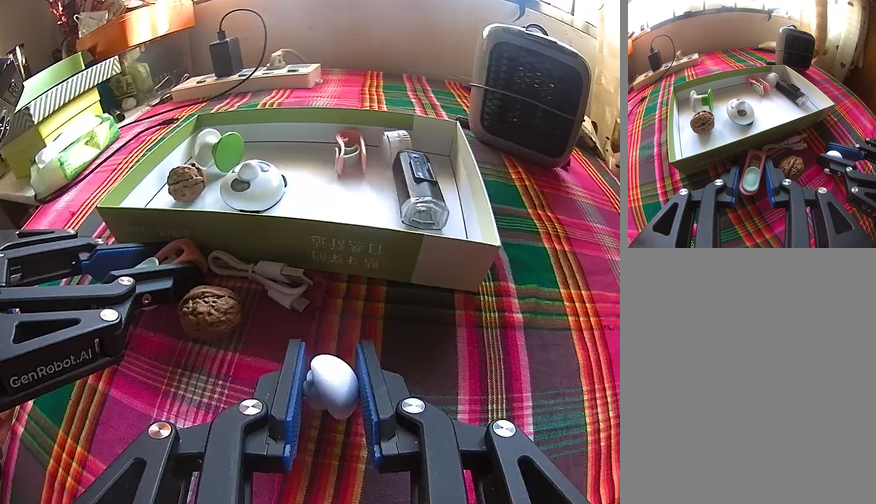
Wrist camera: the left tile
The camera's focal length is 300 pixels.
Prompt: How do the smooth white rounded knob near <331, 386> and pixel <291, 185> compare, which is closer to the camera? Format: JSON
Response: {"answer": "smooth white rounded knob near <331, 386>"}

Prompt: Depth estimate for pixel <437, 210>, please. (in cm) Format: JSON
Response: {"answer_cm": 15.8}

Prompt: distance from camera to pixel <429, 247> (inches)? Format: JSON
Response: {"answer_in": 4.9}

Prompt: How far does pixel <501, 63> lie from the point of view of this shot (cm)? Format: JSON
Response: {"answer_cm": 18.7}

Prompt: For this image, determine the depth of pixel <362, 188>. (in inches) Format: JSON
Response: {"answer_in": 8.1}

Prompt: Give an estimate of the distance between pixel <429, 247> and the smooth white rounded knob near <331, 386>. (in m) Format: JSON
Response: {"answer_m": 0.073}

